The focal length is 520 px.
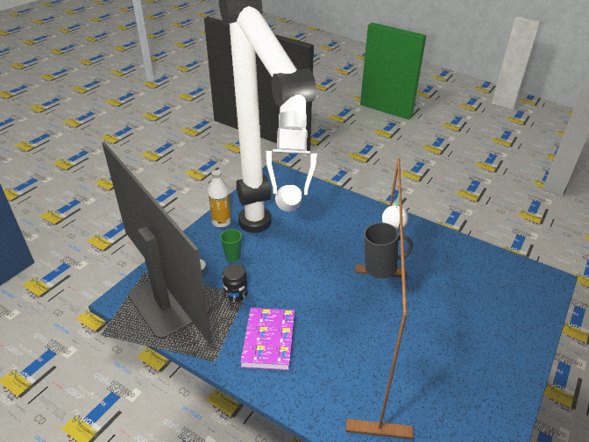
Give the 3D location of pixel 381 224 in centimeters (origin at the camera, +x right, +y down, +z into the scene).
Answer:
(21.1, 0.9, 124.5)

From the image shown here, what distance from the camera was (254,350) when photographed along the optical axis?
4.543 ft

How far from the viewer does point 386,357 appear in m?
1.395

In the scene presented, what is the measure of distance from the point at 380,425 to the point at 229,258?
0.709 metres

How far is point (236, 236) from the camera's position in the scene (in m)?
1.668

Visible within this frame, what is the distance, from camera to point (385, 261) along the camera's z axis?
121.8 cm

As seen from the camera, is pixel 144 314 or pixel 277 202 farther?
pixel 144 314

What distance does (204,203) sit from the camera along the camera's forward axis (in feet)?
9.597

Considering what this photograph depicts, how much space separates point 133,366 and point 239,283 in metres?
0.880

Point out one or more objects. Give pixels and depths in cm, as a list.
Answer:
- monitor [161,259]: 138.3 cm
- bottle [219,201]: 173.3 cm
- cup [231,244]: 161.2 cm
- ball [393,217]: 129.3 cm

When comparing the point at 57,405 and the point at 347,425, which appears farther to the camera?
the point at 57,405

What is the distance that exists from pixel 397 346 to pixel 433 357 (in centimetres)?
43.0

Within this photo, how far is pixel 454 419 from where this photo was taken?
4.121 ft

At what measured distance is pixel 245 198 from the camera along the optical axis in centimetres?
168.7

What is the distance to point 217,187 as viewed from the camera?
1708 mm

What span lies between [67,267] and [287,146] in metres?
1.646

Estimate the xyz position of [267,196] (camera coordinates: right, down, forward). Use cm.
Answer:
(-8.8, -8.0, 171.8)

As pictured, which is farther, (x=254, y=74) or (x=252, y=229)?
(x=252, y=229)
